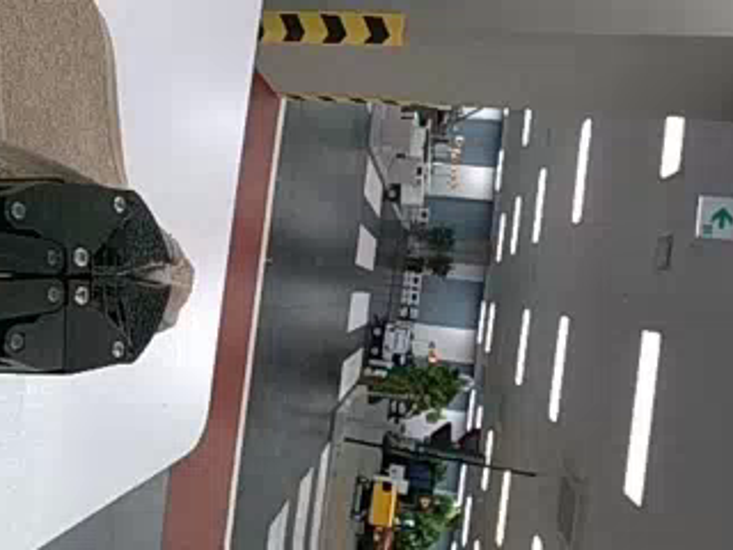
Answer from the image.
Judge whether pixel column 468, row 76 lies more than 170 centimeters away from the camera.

yes

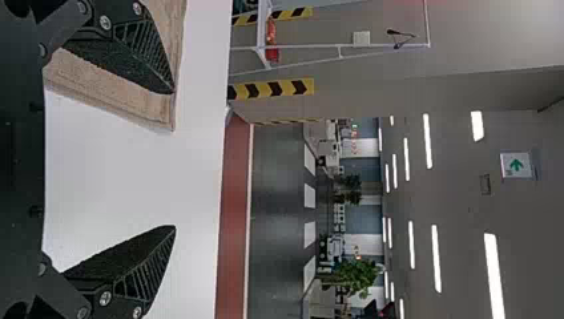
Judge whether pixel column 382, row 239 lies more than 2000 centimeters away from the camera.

no

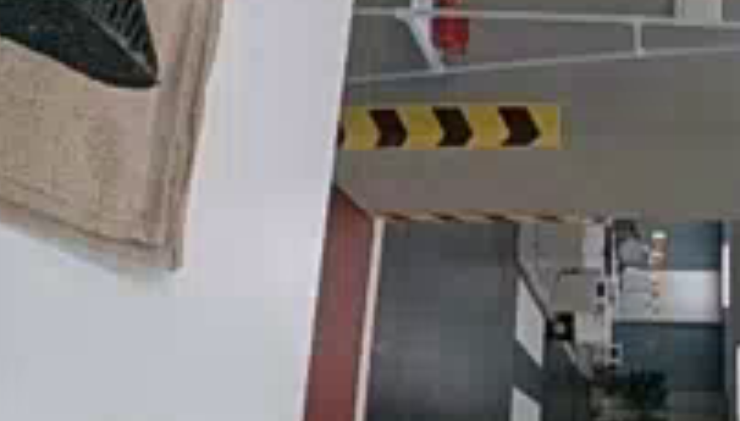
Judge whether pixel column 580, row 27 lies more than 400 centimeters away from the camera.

no

